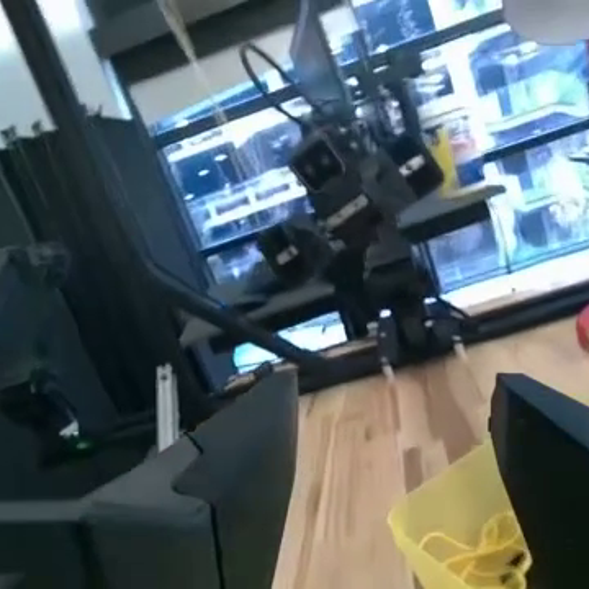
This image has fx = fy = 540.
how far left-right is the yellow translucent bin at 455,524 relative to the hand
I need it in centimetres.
right 6.9 cm
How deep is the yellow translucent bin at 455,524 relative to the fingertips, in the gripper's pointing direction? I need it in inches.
8.7 in
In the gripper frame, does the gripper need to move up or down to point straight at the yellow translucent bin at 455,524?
down
